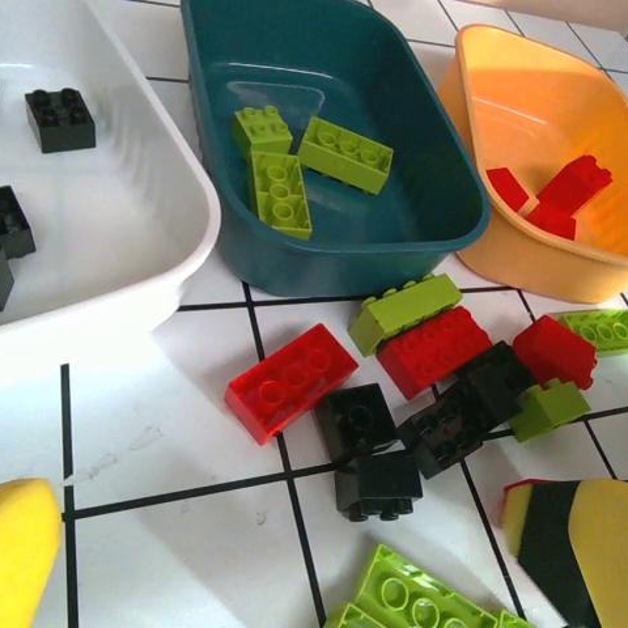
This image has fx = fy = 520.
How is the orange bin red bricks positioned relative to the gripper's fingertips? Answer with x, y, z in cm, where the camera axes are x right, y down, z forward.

(21.2, -14.0, 31.1)

